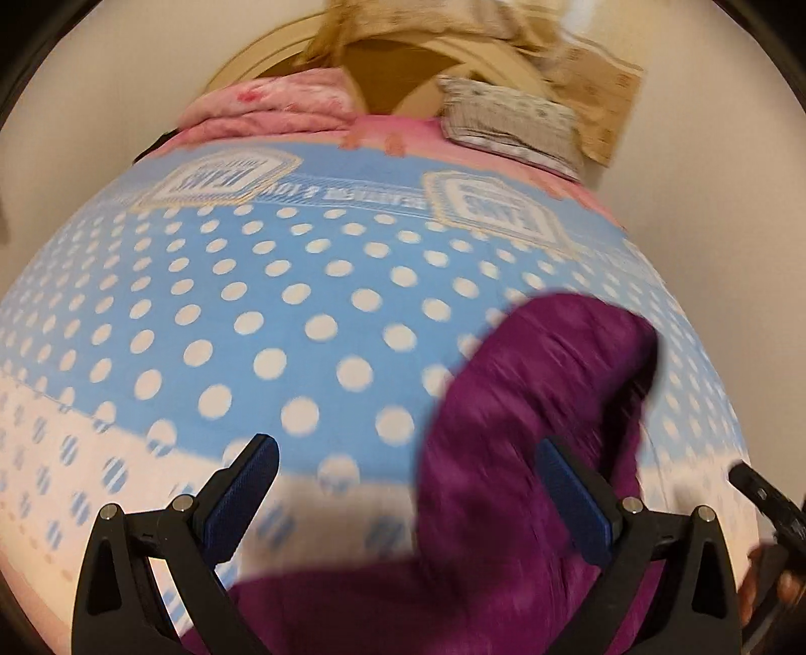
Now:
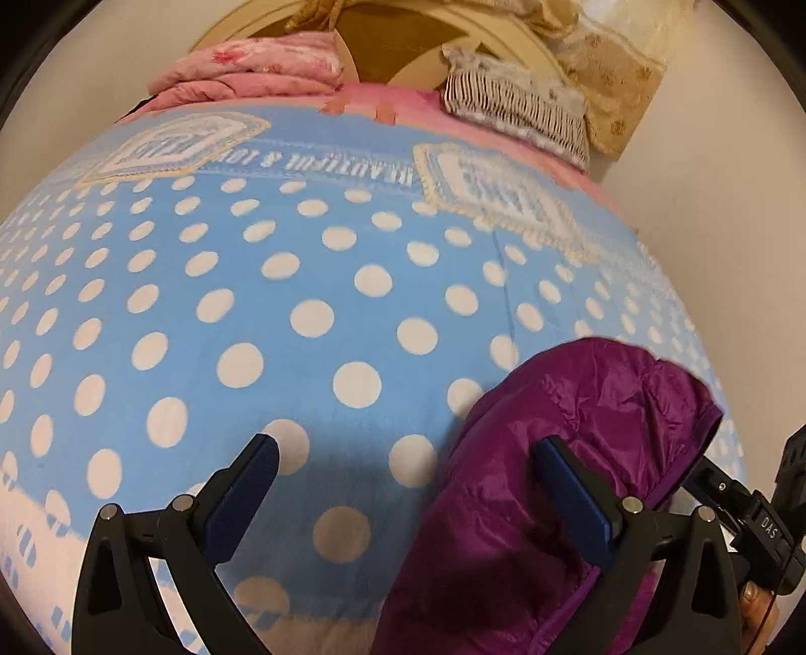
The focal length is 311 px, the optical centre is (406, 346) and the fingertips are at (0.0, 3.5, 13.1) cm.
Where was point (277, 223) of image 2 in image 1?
[331, 240]
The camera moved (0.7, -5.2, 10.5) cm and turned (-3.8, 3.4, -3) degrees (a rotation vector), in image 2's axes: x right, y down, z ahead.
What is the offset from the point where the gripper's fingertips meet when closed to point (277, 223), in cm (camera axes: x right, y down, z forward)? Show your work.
In image 1: (331, 240)
Lens distortion: too large to triangulate
Depth ~ 25.6 cm
Right of the camera ~ -12.0 cm
Down from the camera ~ -11.5 cm
Offset = (right, down, depth) - fingertips = (-12.0, -11.5, 25.6) - (0.0, 3.5, 13.1) = (-12.0, -15.0, 12.5) cm
Is that point where the fingertips would close? no
